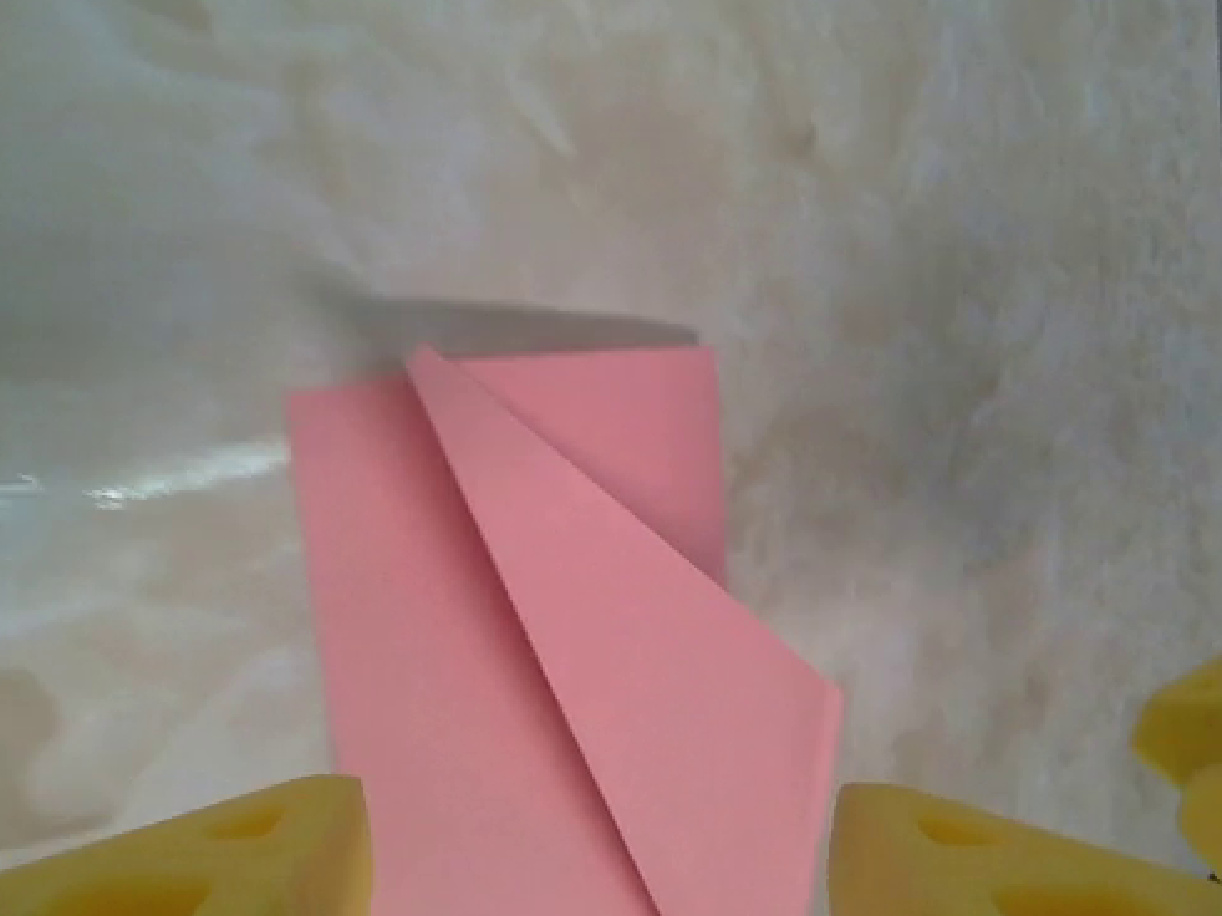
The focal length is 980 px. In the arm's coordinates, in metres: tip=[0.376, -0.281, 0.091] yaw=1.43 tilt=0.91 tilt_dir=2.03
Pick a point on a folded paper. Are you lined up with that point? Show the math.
Folded paper: at (563, 688)
Going straight down, the gripper lands at: (241, 702)
Offset right in the image ~ 0.063 m
Offset up in the image ~ -0.006 m
Image right, in the arm's axes = (cos(yaw), sin(yaw)) = (cos(1.43), sin(1.43)) = (0.140, 0.990)
Image up, in the arm's axes = (-sin(yaw), cos(yaw)) = (-0.990, 0.140)
Move = offset right * image right + offset up * image up = 0.063 * (0.140, 0.990) + (-0.006) * (-0.990, 0.140) = (0.015, 0.062) m
New position = tip + move = (0.376, -0.281) + (0.015, 0.062) = (0.391, -0.219) m
Distance to move = sqrt(0.015**2 + 0.062**2) = 0.064 m
Lined up (within 0.02 m)? 0.064 >= 0.02, so no
